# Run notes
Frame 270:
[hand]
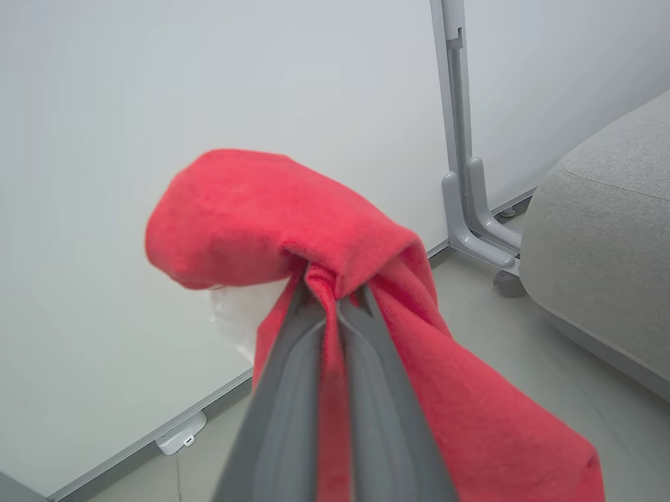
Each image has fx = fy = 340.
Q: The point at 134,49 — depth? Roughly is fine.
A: approx. 392 mm
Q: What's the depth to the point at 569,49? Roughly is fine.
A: approx. 731 mm
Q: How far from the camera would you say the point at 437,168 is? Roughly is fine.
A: approx. 697 mm
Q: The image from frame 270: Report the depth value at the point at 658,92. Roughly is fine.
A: approx. 980 mm
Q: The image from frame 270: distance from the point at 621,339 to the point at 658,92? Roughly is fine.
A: approx. 1036 mm
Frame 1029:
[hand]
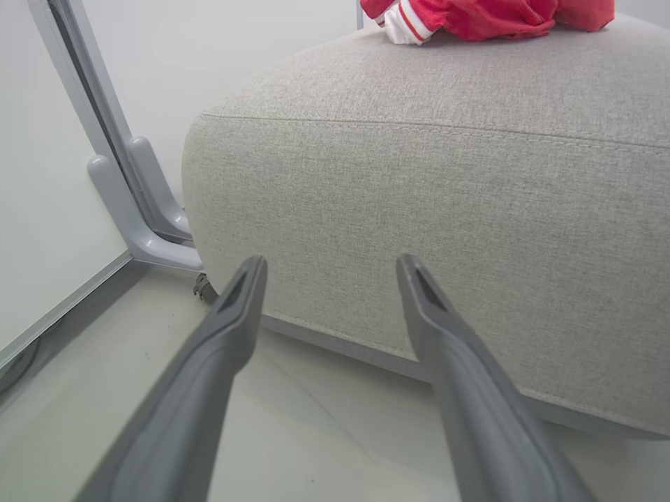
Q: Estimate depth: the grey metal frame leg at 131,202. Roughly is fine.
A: approx. 574 mm
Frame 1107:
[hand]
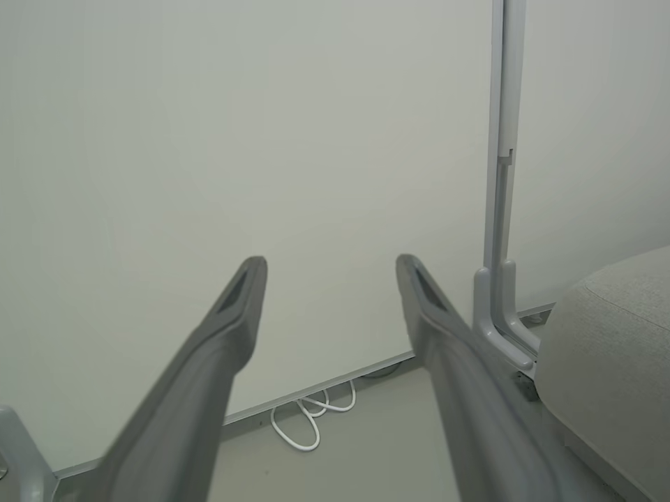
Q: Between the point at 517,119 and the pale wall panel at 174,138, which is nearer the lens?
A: the pale wall panel at 174,138
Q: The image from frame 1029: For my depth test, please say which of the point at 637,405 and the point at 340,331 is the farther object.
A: the point at 340,331
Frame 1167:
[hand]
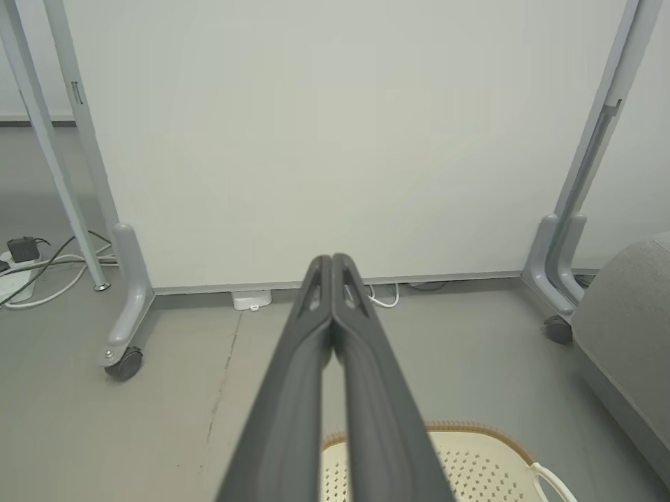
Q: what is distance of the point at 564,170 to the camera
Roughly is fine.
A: approx. 732 mm
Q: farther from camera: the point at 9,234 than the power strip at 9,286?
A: yes
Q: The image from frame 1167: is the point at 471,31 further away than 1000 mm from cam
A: no
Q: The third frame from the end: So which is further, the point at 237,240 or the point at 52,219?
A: the point at 52,219
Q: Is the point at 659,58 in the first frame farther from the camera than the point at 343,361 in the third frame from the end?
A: yes
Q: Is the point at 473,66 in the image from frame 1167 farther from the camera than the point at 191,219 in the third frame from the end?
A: yes
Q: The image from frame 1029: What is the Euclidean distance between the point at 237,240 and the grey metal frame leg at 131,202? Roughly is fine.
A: approx. 347 mm
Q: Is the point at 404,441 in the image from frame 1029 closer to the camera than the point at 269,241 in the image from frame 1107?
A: yes
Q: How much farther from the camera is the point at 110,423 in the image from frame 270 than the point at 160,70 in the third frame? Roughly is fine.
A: 101 mm
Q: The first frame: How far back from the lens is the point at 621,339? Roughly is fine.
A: approx. 428 mm
